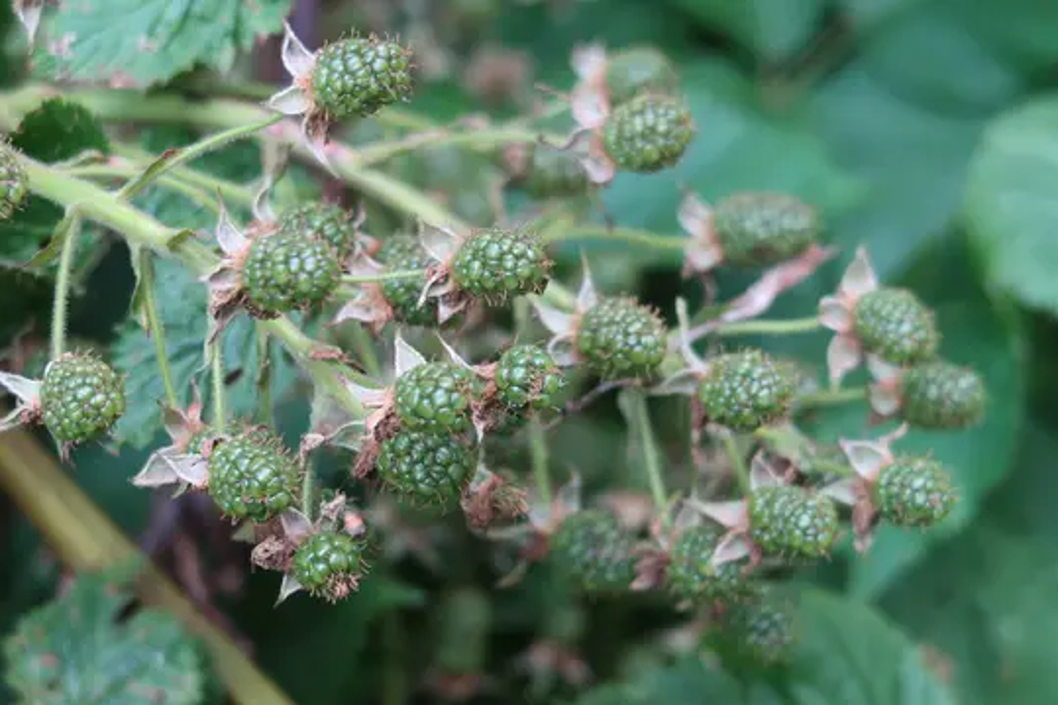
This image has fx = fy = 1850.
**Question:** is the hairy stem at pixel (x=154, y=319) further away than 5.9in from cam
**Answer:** Yes.

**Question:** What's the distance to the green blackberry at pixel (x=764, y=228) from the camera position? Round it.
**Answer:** I'd estimate 10in.

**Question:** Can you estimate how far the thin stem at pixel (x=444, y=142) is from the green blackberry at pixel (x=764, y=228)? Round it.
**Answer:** Looks like 2in.

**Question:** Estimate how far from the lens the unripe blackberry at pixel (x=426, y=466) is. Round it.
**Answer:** Looks like 8in.

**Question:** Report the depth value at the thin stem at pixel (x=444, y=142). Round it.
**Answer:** Depth: 10in.

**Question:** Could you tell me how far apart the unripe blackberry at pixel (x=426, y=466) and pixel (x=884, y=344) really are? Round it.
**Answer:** It's about 3in.

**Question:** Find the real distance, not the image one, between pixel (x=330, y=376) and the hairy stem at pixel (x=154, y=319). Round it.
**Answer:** The distance is about 1in.

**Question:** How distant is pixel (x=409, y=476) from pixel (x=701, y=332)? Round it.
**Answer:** Straight line: 2in.

